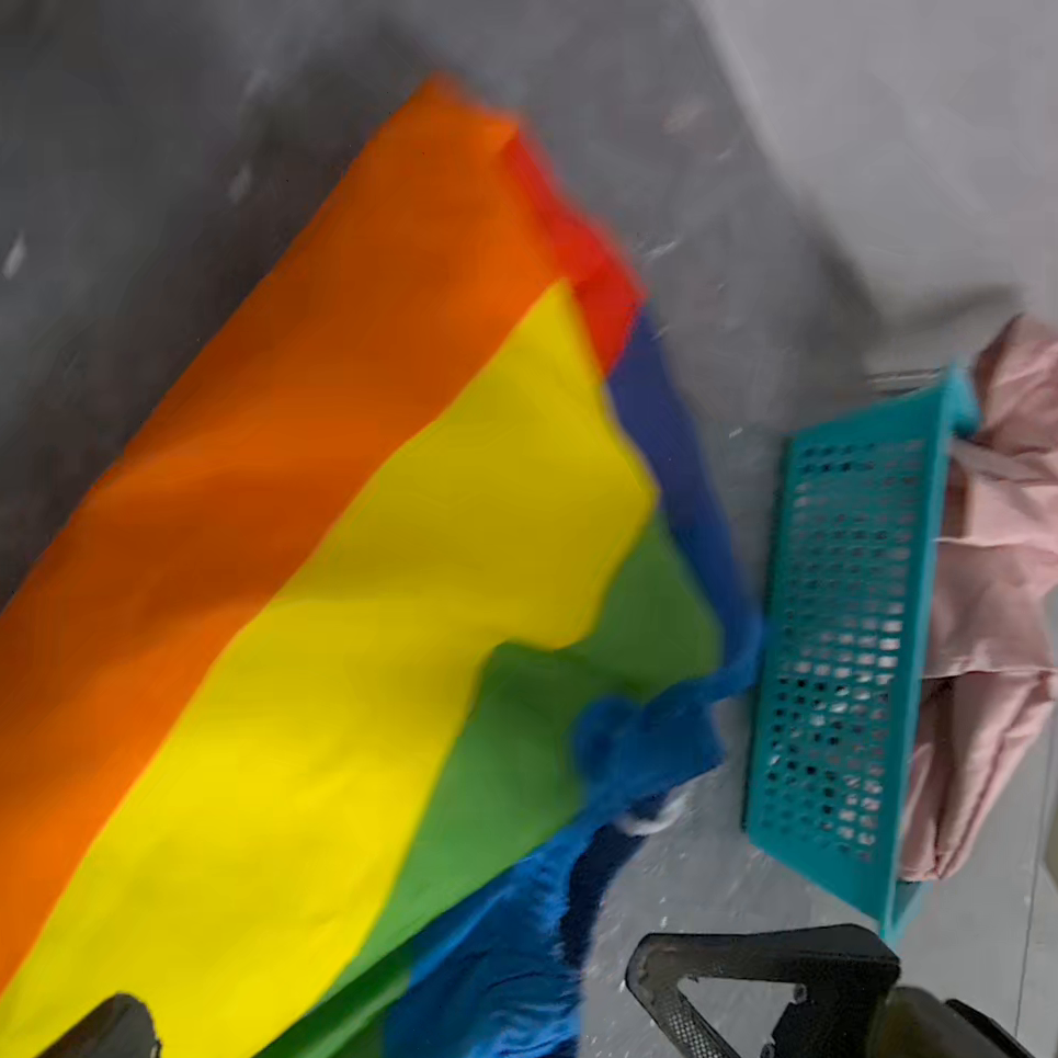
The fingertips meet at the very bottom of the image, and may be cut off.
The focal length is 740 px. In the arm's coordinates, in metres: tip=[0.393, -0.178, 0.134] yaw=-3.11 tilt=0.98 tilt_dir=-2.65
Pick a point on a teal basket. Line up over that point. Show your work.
Teal basket: at (851, 578)
Going straight down, the gripper lands at: (185, 896)
Offset right in the image ≈ 0.443 m
Offset up in the image ≈ 0.049 m
Image right, in the arm's axes = (cos(yaw), sin(yaw)) = (cos(-3.11), sin(-3.11)) = (-1.000, -0.032)
Image up, in the arm's axes = (-sin(yaw), cos(yaw)) = (0.032, -1.000)
Move = offset right * image right + offset up * image up = 0.443 * (-1.000, -0.032) + 0.049 * (0.032, -1.000) = (-0.441, -0.063) m
Target = tip + move = (0.393, -0.178) + (-0.441, -0.063) = (-0.048, -0.241) m
Length of the move = sqrt((-0.441)^2 + (-0.063)^2) = 0.445 m
Already lined up (within 0.02 m)? 0.445 >= 0.02, so no
